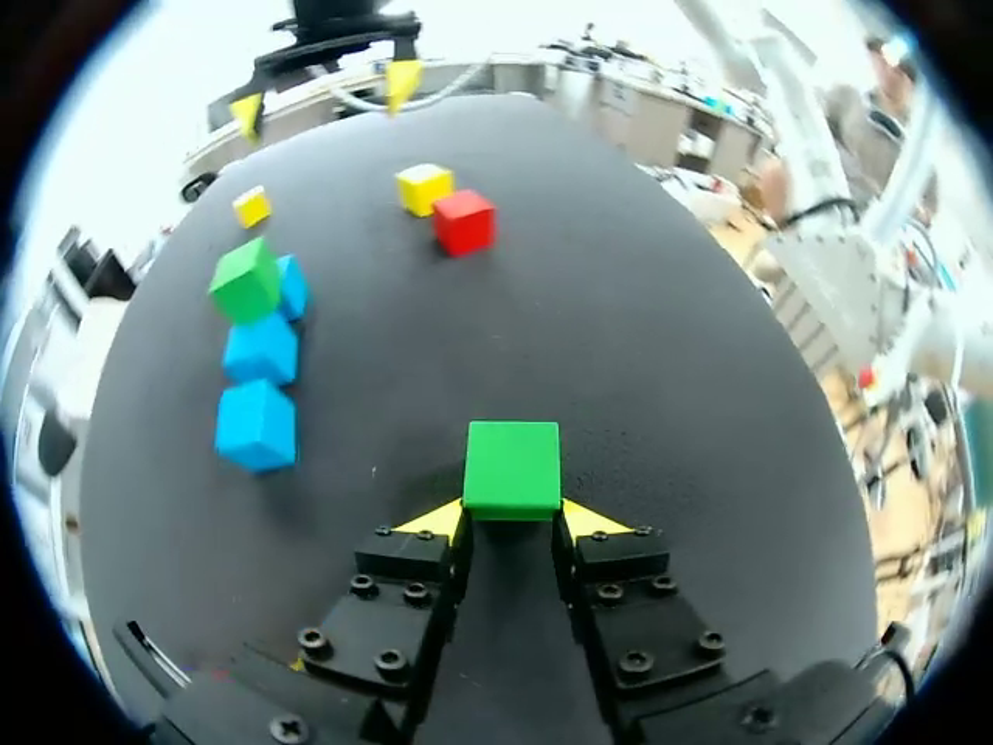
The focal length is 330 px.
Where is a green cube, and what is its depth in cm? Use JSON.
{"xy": [512, 457], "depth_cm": 10.5}
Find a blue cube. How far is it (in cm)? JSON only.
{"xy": [256, 415], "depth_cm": 10.8}
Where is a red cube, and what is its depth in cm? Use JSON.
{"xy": [463, 216], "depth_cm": 17.4}
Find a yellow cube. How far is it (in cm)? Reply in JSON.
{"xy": [425, 182], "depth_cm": 20.0}
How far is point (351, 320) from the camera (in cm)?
17.1
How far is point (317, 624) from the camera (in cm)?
9.2
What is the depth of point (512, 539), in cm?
12.0
